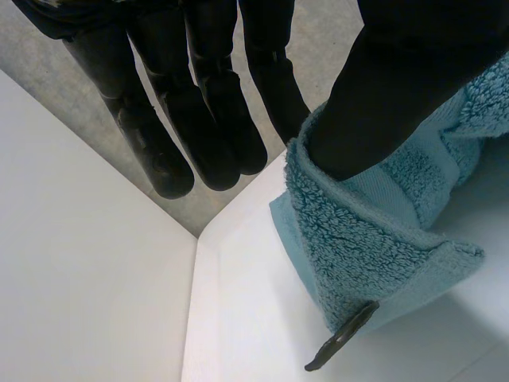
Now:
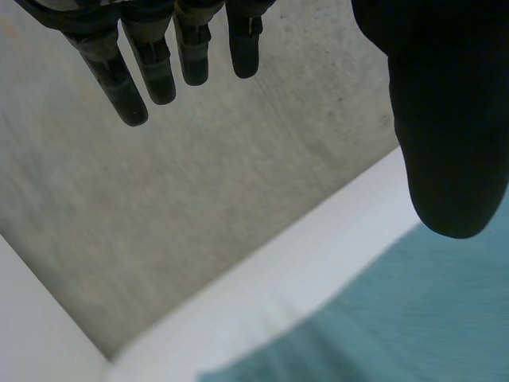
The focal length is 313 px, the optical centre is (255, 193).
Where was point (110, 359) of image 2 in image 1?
[197, 237]
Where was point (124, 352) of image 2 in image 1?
[207, 228]
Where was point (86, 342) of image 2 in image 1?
[173, 222]
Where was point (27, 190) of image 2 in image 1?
[87, 93]
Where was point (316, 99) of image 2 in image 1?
out of view
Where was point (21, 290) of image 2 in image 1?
[110, 181]
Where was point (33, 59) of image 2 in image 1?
out of view
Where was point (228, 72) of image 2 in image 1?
out of view
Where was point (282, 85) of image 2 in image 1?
out of view
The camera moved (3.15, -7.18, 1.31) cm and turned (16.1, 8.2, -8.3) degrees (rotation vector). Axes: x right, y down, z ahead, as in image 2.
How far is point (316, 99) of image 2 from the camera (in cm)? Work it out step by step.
Same point in image 1: out of view, so can't triangulate
Estimated depth ≈ 68.2 cm
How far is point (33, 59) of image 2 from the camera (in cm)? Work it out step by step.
Same point in image 1: out of view, so can't triangulate
Estimated depth ≈ 55.4 cm
